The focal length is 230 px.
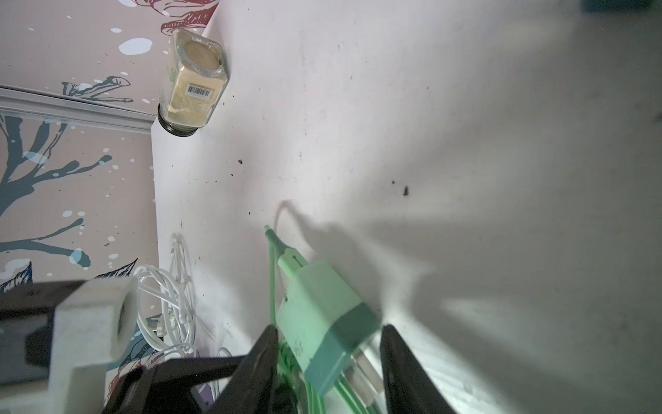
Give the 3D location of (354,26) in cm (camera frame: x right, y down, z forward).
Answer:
(1.2, -8.3, 11.6)

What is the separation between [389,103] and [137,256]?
70.8cm

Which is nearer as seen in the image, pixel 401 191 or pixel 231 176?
pixel 401 191

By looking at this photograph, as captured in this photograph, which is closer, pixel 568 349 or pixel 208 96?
pixel 568 349

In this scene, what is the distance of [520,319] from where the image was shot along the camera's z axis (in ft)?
0.250

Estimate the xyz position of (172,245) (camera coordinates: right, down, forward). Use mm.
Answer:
(-274, 69, 404)

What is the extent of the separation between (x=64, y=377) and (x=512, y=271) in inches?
7.01

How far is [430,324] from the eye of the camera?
0.319ft

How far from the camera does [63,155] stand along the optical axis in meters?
0.497

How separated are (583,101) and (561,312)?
2.25 inches

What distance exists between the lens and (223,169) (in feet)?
0.808

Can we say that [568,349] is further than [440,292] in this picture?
No

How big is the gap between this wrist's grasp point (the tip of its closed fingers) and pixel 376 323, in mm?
28

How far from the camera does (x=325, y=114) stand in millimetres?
134

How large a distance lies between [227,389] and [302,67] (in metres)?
0.153

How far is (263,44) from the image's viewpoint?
0.588 feet

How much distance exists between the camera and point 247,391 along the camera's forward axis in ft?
0.204

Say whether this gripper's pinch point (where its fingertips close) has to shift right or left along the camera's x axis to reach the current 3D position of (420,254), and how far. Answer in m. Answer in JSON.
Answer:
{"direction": "right", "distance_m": 0.040}

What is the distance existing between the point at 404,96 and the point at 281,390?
0.167 metres

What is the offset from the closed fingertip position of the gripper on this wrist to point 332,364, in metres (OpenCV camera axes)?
(0.002, 0.015, 0.007)

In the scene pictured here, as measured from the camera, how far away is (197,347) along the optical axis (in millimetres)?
345

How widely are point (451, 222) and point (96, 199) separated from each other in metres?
0.728

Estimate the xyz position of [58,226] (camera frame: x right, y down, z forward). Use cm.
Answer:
(-57.3, 4.5, 48.8)

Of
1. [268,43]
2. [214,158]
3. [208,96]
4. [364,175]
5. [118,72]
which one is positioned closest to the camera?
[364,175]

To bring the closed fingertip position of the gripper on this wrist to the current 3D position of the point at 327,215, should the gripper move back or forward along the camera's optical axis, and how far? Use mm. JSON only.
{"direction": "forward", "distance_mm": 43}

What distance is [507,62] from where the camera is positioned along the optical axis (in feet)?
0.246

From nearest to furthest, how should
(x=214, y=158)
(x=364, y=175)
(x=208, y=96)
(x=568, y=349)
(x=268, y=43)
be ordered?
(x=568, y=349) < (x=364, y=175) < (x=268, y=43) < (x=208, y=96) < (x=214, y=158)
